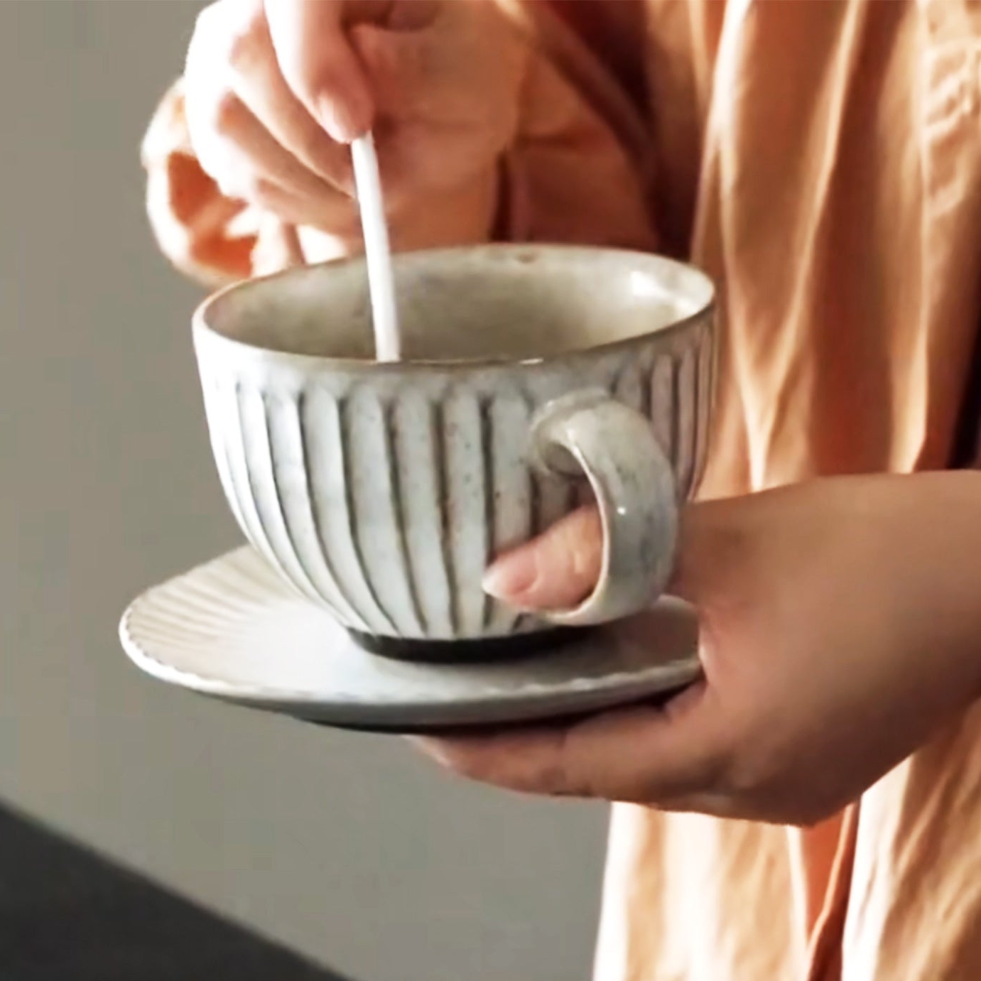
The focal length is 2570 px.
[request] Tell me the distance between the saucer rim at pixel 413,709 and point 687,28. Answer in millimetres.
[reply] 213 millimetres
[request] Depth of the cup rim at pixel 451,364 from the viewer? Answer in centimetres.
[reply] 54.8 centimetres
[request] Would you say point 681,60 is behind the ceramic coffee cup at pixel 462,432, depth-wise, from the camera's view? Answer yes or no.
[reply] yes
